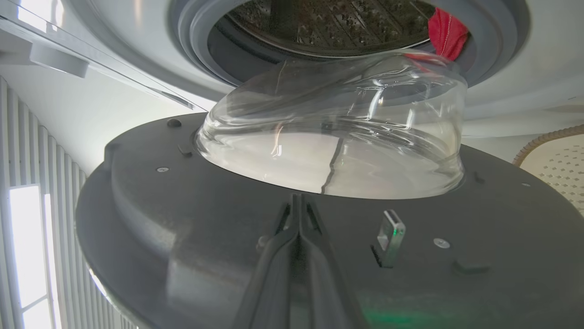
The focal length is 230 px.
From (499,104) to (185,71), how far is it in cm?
41.3

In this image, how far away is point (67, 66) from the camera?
22.2cm

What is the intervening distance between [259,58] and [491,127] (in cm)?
41.8

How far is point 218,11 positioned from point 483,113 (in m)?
0.391

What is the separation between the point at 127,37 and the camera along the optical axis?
0.178 meters

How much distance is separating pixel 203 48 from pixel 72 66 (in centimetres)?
15.5

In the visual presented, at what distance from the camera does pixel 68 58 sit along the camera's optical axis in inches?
8.58

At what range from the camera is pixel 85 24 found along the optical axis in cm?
14.3

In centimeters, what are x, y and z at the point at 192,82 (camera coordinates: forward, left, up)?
(30.6, 13.5, 11.2)

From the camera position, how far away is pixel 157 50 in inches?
8.26

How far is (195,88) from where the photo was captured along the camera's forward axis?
32.0cm

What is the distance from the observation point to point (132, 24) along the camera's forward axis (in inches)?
6.38

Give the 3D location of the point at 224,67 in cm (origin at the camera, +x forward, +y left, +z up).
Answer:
(24.2, 7.1, 10.5)

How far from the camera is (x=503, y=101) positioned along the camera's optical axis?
27.4 cm
